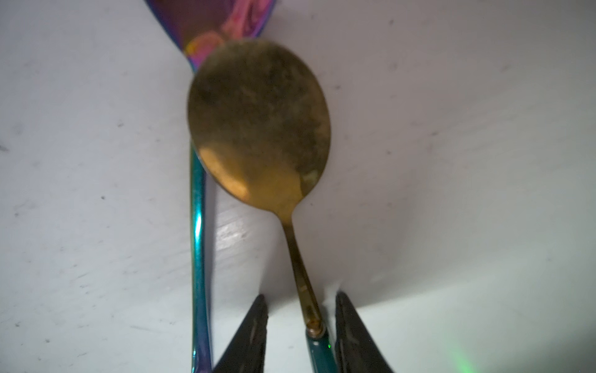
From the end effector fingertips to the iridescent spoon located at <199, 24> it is 0.10 metres.
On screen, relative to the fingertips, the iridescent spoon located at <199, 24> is higher.
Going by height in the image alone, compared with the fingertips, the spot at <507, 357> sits lower.
